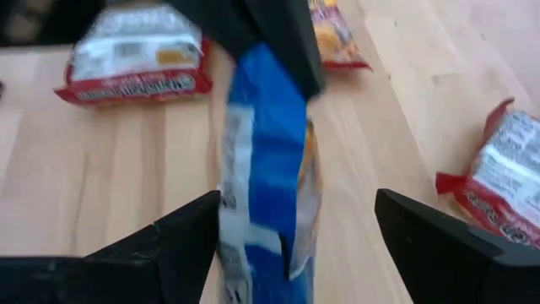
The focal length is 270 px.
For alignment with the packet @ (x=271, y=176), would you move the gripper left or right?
left

